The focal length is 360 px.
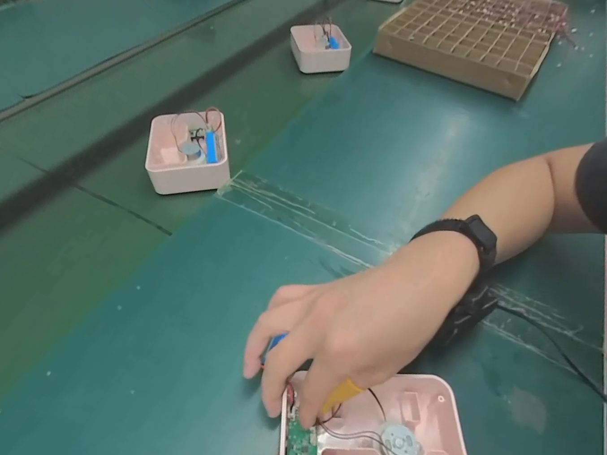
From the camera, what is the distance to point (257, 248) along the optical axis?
39.7cm

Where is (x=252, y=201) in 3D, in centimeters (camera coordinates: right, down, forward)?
(-6.2, -3.2, 43.9)

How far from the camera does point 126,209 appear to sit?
443mm

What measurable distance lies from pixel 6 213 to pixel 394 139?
0.533 meters

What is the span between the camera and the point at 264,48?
2.081 ft

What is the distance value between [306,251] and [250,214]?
0.269 ft

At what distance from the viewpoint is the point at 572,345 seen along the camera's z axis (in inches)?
13.59

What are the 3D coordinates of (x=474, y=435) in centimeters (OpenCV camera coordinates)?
(14.2, 17.2, 29.6)

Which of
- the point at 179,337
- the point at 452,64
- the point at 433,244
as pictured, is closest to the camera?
the point at 433,244

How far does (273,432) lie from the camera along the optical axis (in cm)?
28.5

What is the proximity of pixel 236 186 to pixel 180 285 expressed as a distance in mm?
151

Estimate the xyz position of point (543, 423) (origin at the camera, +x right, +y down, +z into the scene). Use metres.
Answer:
(0.201, 0.164, 0.300)

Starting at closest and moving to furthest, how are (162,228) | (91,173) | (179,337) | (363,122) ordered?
1. (179,337)
2. (162,228)
3. (91,173)
4. (363,122)

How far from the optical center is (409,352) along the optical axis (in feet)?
0.781

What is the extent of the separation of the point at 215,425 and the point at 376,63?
65.3cm

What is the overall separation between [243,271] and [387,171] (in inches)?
9.24

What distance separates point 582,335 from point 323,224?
0.927 ft

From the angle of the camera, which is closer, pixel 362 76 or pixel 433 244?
pixel 433 244

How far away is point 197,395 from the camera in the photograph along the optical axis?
299 mm

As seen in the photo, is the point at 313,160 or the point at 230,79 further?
the point at 230,79

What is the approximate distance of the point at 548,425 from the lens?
29.8 centimetres

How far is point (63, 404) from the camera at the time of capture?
0.939ft

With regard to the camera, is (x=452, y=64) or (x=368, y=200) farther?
(x=452, y=64)
